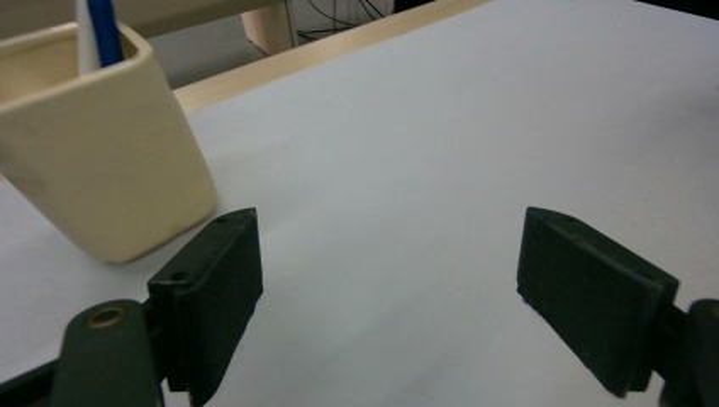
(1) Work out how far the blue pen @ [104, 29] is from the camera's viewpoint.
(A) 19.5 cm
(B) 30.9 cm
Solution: (A) 19.5 cm
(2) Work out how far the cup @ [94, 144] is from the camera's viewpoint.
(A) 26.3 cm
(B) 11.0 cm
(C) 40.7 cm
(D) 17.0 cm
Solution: (D) 17.0 cm
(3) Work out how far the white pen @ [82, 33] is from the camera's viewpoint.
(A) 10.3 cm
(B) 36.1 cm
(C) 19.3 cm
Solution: (C) 19.3 cm
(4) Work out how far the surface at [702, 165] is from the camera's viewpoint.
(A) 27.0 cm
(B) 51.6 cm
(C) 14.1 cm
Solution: (A) 27.0 cm
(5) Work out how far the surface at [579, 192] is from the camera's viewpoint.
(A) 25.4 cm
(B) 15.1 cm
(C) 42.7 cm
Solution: (A) 25.4 cm
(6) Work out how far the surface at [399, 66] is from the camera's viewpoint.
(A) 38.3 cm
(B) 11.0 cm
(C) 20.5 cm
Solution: (A) 38.3 cm
